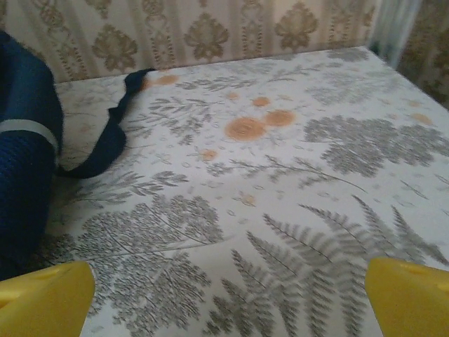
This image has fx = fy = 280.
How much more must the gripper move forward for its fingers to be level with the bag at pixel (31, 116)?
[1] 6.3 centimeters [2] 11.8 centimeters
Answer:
[2]
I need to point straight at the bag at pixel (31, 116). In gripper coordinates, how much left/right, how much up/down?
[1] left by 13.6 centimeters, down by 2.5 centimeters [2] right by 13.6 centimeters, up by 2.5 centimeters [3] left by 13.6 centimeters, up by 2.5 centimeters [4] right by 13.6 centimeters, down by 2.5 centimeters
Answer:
[3]
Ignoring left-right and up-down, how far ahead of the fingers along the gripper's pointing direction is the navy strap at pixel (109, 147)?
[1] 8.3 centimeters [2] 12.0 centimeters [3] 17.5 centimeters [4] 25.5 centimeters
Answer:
[3]
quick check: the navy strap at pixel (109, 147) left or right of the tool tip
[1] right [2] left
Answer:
[2]
